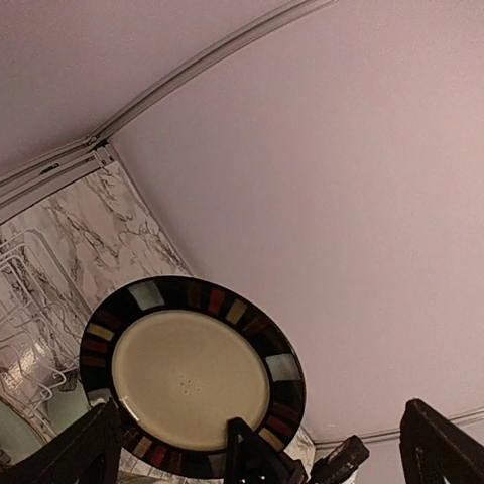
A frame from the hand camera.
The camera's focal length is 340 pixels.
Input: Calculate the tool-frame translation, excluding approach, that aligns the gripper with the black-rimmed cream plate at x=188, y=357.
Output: 0.065 meters to the left, 0.131 meters down
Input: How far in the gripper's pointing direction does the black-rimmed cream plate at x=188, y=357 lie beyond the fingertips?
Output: 0.170 meters
